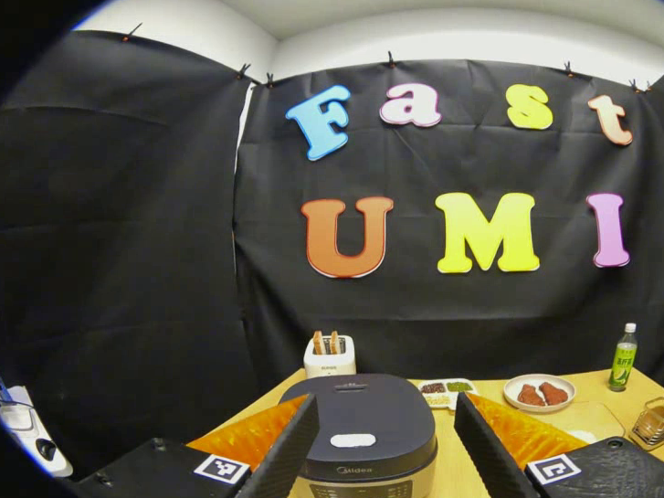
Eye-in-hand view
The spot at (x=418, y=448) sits 23 cm from the camera.
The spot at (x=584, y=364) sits 66 cm from the camera.
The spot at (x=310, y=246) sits 100 cm from the camera.
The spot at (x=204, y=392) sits 83 cm from the camera.
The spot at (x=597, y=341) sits 64 cm from the camera.
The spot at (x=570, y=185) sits 74 cm from the camera.
